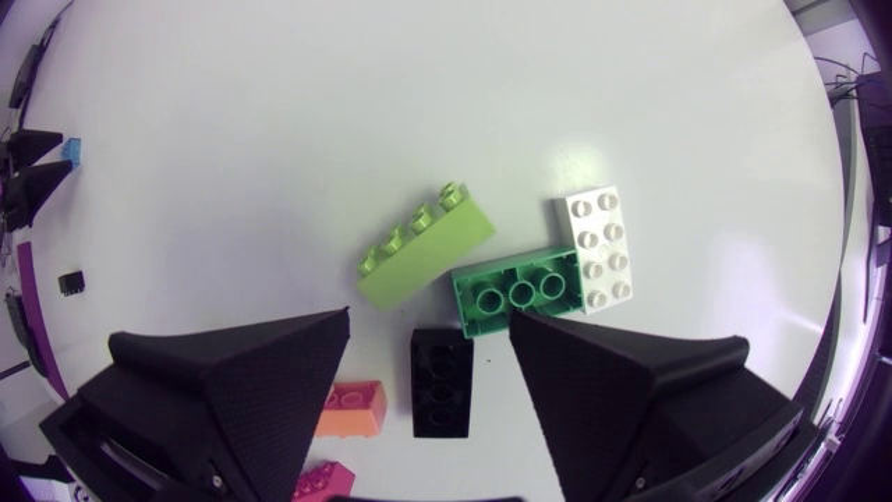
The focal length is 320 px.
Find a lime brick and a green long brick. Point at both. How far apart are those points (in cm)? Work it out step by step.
Lime brick: at (425, 246), depth ≈ 13.8 cm
Green long brick: at (523, 290), depth ≈ 15.1 cm
Gap in the image plane ≈ 5.3 cm
Depth gap = 15.1 − 13.8 = 1.3 cm
Total distance = √(gap in the image plane² + depth gap²) = √(5.3² + 1.3²) = 5.5 cm
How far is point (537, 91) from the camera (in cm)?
15.9
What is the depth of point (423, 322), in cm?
17.1
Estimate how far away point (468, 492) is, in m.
0.182
